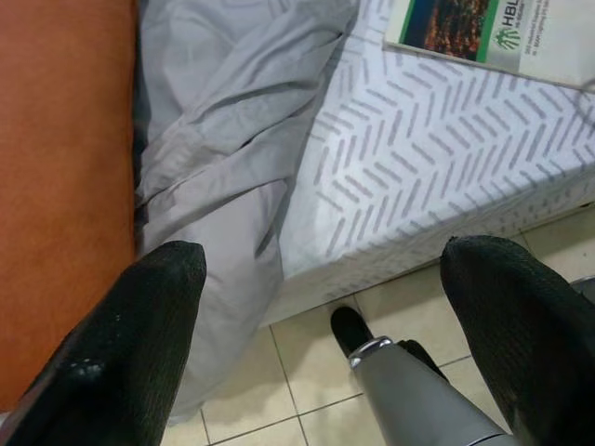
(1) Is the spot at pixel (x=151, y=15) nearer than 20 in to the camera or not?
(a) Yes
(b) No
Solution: (a)
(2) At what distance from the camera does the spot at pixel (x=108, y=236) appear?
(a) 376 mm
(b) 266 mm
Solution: (b)
